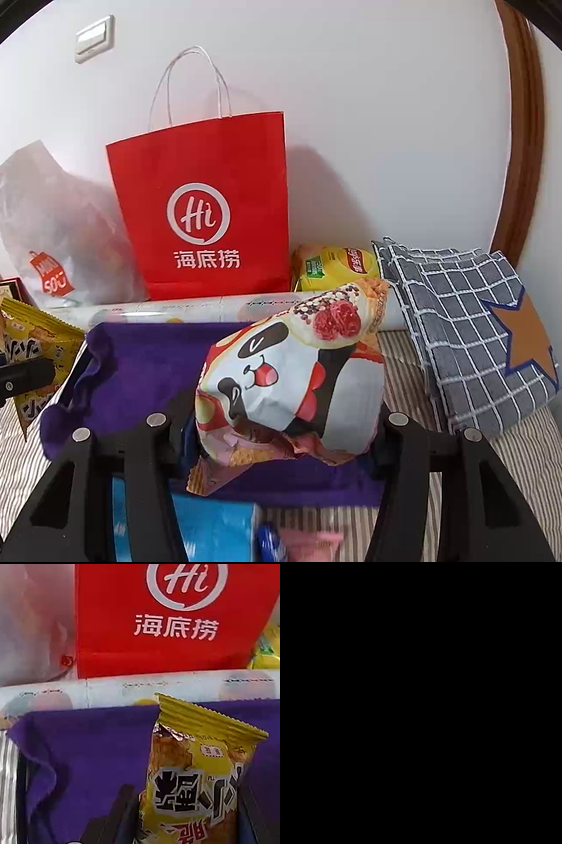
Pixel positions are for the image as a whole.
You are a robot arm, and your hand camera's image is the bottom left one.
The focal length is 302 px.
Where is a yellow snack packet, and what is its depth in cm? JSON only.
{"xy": [196, 804], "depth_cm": 9.5}
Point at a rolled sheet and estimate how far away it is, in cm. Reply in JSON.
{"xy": [105, 697], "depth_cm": 29.9}
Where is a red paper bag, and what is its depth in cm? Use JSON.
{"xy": [179, 570], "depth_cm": 27.6}
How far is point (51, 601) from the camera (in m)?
0.37
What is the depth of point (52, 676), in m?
0.34
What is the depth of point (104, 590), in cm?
27.5
